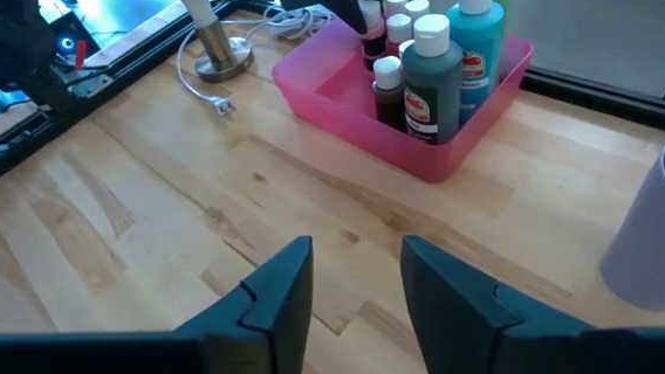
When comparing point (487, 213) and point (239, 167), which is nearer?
point (487, 213)

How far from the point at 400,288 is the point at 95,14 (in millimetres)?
3625

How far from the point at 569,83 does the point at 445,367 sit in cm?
45.2

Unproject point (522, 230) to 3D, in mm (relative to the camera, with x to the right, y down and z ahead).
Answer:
(175, 40, 350)

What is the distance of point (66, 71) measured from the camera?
0.64 meters

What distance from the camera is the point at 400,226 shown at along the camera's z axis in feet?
1.25

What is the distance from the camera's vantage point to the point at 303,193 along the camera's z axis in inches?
16.92

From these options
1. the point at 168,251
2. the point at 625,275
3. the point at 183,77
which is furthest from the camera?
the point at 183,77

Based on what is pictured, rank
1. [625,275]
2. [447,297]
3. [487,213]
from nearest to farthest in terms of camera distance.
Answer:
[447,297] → [625,275] → [487,213]

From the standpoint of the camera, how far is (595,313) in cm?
29.6

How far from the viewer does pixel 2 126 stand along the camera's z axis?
635mm

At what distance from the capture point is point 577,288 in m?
0.31

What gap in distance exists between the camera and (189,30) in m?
0.70

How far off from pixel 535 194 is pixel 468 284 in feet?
1.11

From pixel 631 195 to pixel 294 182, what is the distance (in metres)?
0.33

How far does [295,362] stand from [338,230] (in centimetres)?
31.5

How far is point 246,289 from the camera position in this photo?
0.237 ft

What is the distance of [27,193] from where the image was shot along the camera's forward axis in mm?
531

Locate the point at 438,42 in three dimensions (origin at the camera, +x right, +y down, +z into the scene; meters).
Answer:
(0.082, -0.112, 0.294)

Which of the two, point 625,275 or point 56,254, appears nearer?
point 625,275

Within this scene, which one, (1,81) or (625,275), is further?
(1,81)

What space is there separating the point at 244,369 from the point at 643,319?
0.35m

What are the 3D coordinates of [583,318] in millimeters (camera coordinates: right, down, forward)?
(196, 103, 296)
